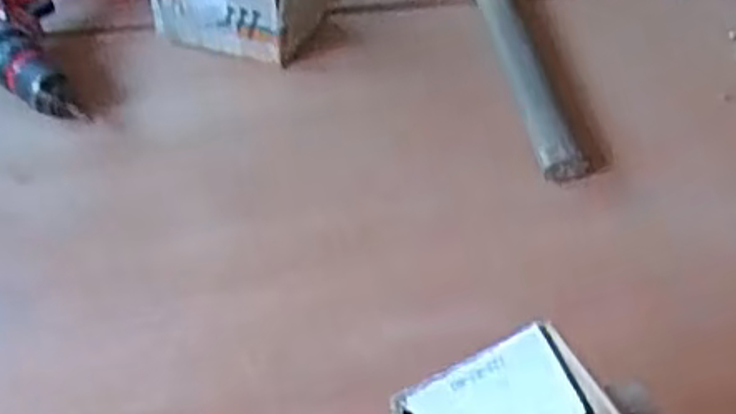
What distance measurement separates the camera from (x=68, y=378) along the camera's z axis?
0.591 metres

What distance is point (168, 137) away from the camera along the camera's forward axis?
0.747 metres

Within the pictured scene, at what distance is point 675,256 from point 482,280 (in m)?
0.129

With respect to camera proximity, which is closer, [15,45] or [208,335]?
[208,335]

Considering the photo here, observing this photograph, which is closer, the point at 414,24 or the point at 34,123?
the point at 34,123

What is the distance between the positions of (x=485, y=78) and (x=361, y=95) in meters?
0.097

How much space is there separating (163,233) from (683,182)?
37.0 centimetres

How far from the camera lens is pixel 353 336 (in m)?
0.610

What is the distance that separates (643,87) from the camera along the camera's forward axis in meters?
0.786

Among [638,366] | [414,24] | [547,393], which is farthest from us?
[414,24]

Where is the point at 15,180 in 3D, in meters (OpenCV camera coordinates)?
(-0.258, -0.020, 0.702)

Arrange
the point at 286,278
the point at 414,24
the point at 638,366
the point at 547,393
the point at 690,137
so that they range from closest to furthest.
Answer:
the point at 547,393 < the point at 638,366 < the point at 286,278 < the point at 690,137 < the point at 414,24

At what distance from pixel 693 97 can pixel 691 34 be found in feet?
0.276

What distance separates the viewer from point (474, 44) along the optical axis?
78.9cm

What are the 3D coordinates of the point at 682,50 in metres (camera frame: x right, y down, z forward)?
(0.259, -0.129, 0.824)

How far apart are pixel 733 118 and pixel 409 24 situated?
0.267 metres

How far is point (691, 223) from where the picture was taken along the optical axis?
0.674 metres

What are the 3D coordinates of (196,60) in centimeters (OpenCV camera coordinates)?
(-14.5, -12.3, 81.8)

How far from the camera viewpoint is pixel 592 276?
24.96 inches

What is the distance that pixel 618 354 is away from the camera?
583 millimetres

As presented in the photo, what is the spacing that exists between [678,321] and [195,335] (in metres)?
0.302

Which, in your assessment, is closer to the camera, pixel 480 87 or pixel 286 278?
pixel 286 278

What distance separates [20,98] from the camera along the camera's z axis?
0.757 meters
